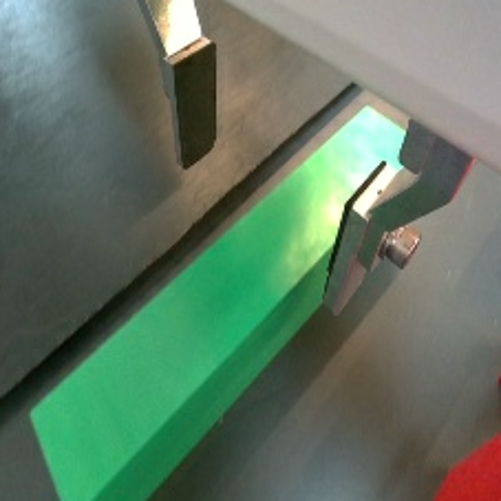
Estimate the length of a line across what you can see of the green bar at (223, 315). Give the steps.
Physical size ≈ 5.3 cm
Endpoints: (179, 276), (271, 358)
Size in pixels = sqrt((271 - 179)^2 + (358 - 276)^2) = 123 px
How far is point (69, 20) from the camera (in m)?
0.172
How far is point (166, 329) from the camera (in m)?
0.139
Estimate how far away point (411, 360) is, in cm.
16.7
